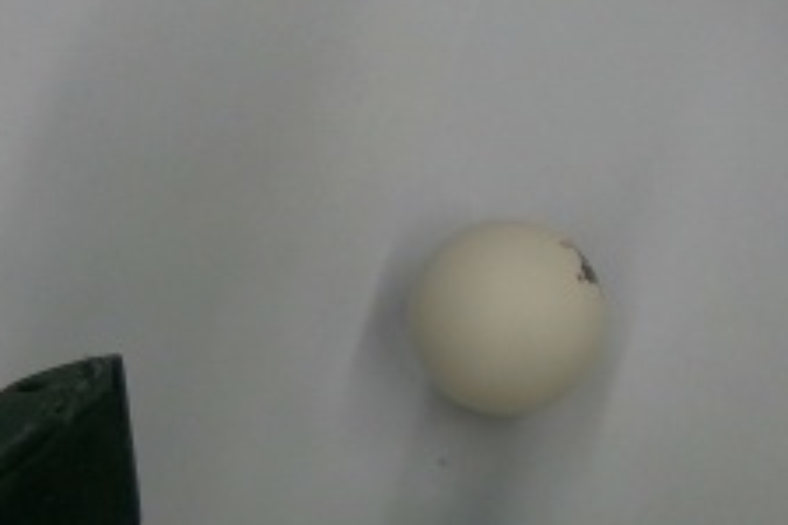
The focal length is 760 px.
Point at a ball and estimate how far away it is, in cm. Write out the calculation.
Location: (506, 320)
Endpoints: (422, 359), (594, 273)
Apparent size = sqrt((594 - 422)^2 + (359 - 273)^2) = 192 px
Actual size: about 3.9 cm
Distance from the camera = focal length * actual size / apparent size = 760 * 3.9 / 192 = 15.4 cm
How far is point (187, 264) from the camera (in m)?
0.193
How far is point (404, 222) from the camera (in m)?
0.191
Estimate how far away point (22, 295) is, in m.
0.194
